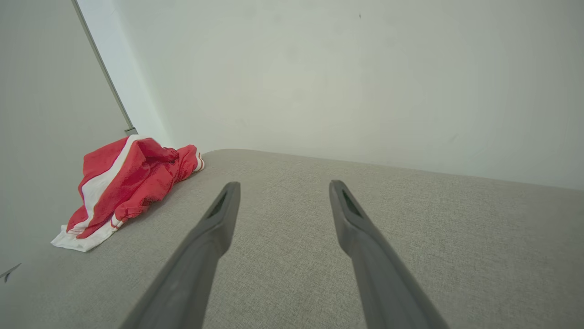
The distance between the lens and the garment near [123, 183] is 13.7in.
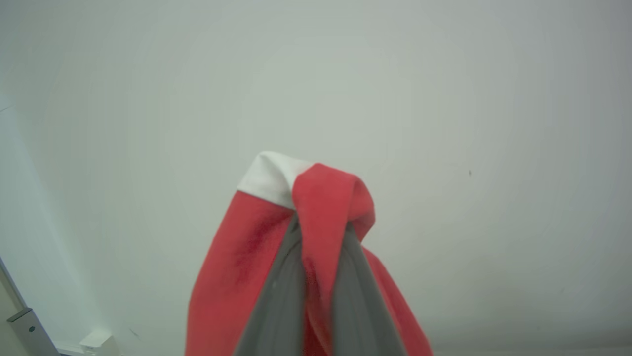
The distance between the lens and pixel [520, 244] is 15.9in.
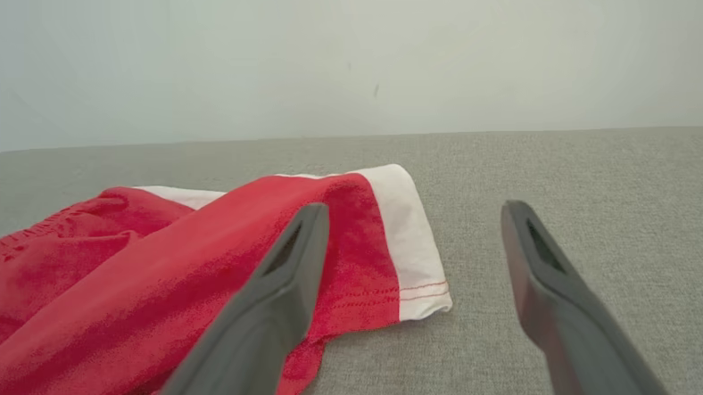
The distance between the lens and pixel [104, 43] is 26.5in.
